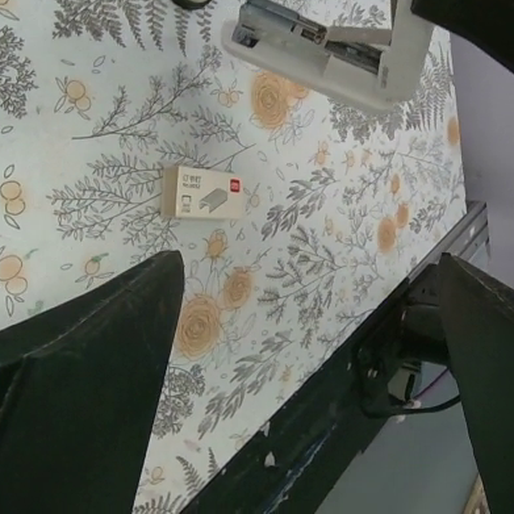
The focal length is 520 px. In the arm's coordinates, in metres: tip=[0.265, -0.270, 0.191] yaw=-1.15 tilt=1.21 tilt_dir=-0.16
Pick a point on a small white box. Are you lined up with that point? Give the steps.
Small white box: at (195, 192)
Going straight down, the gripper lands at: (18, 242)
Error right in the picture: about 0.095 m
Error up in the picture: about 0.028 m
Picture right, in the arm's axes = (cos(yaw), sin(yaw)) = (cos(-1.15), sin(-1.15)) = (0.408, -0.913)
Picture up, in the arm's axes = (-sin(yaw), cos(yaw)) = (0.913, 0.408)
Move = error right * picture right + error up * picture up = 0.095 * (0.408, -0.913) + 0.028 * (0.913, 0.408) = (0.064, -0.075) m
Target = tip + move = (0.265, -0.270) + (0.064, -0.075) = (0.329, -0.345) m
Distance to move = sqrt(0.064^2 + (-0.075)^2) = 0.099 m
Lined up (within 0.02 m)? 0.099 >= 0.02, so no
